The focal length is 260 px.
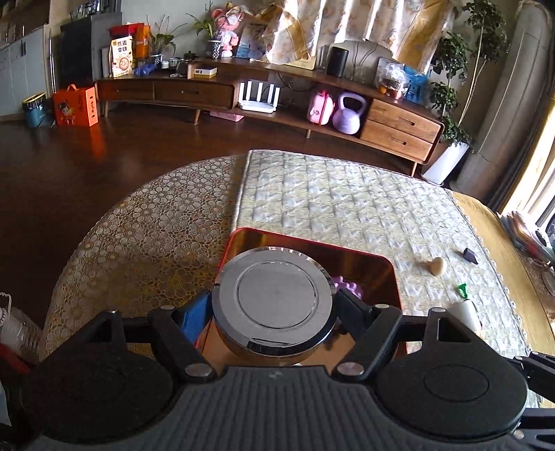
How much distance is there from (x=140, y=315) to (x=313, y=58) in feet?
5.752

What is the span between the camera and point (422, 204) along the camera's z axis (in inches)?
19.53

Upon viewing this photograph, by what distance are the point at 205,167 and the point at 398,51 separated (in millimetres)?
1597

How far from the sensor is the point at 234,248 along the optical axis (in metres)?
0.273

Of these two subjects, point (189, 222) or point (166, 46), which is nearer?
point (189, 222)

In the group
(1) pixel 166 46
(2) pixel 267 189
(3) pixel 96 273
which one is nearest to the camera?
(3) pixel 96 273

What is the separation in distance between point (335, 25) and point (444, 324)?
68.43 inches

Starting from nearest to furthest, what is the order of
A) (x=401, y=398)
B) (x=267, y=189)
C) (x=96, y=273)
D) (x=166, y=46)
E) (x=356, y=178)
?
(x=401, y=398) → (x=96, y=273) → (x=267, y=189) → (x=356, y=178) → (x=166, y=46)

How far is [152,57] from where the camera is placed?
1479 mm

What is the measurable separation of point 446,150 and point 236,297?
6.048ft

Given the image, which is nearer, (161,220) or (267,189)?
(161,220)

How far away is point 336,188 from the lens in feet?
1.526

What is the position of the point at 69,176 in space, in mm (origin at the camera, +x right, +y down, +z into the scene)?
(-1168, -315, 1119)

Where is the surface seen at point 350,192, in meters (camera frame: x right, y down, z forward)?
(0.141, -0.073, 0.468)

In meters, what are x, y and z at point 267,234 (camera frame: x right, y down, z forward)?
(-0.007, 0.003, 0.274)

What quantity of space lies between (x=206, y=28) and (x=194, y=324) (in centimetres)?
184.5

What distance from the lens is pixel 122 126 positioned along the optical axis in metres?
1.540

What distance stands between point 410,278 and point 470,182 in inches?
68.89

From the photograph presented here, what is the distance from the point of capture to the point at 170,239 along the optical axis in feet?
1.081

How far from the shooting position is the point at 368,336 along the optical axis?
2.98 inches

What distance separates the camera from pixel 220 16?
126.7 cm

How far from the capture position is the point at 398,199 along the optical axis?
0.488m

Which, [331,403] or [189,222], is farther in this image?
[189,222]
